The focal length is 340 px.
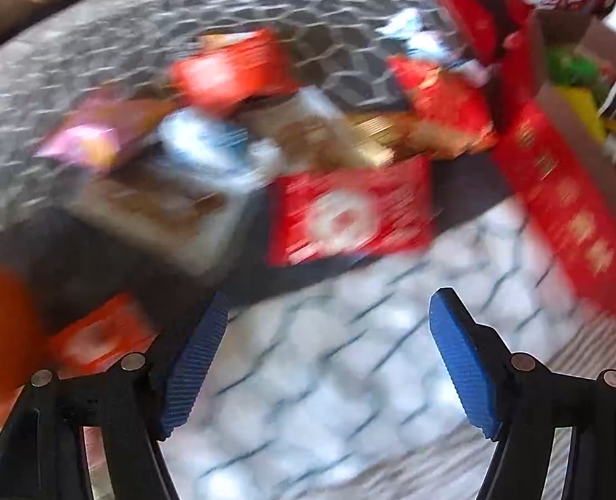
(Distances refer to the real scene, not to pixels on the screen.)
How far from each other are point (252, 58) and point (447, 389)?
0.707 feet

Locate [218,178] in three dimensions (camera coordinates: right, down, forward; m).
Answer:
(-0.051, -0.040, 0.186)

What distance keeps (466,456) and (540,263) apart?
11.7 centimetres

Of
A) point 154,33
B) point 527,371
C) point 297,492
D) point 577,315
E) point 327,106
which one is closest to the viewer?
point 527,371

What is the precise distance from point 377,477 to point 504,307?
110 millimetres

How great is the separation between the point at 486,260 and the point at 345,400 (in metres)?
0.11

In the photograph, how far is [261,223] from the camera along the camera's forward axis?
0.18 meters

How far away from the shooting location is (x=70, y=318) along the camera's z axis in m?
0.16

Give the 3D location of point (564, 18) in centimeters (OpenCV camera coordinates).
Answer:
(21.0, -18.1, 17.2)

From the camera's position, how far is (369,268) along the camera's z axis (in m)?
0.17

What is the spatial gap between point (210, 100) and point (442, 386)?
0.20m

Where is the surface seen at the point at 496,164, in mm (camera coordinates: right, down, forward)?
(121, -52, 192)

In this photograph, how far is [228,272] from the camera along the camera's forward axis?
0.566 ft

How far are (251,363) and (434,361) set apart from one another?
8.8 centimetres

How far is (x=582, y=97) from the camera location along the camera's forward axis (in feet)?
0.56

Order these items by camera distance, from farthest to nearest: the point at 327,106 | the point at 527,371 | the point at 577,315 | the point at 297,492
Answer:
the point at 327,106, the point at 577,315, the point at 297,492, the point at 527,371

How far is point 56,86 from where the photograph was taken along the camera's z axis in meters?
0.23

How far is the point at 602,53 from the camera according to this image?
0.19 m

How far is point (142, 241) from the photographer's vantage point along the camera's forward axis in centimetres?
17.6

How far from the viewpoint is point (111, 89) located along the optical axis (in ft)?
0.74

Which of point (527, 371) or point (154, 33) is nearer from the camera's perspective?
point (527, 371)

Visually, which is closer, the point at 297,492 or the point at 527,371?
the point at 527,371

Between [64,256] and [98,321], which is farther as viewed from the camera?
[64,256]
